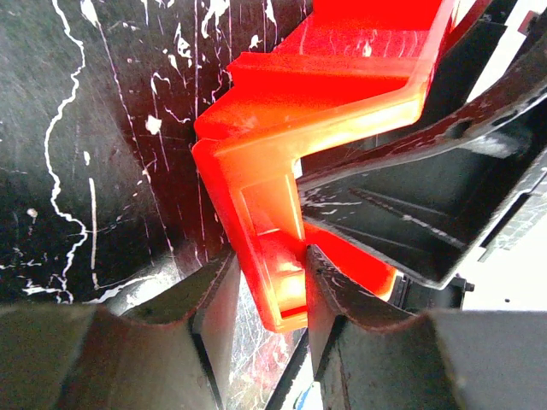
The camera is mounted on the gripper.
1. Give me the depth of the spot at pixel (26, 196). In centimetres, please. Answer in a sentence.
The distance between the camera and the spot at pixel (26, 196) comes out to 8.2 cm.
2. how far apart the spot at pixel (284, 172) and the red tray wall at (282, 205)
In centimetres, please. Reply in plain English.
Straight-line distance, the spot at pixel (284, 172) to the red tray wall at (282, 205): 1.5 cm.
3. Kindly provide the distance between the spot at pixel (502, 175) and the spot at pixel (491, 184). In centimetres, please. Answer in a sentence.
distance from the spot at pixel (502, 175) to the spot at pixel (491, 184) is roughly 0.5 cm
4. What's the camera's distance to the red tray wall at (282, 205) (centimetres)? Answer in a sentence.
The z-distance from the camera to the red tray wall at (282, 205) is 11.4 cm.
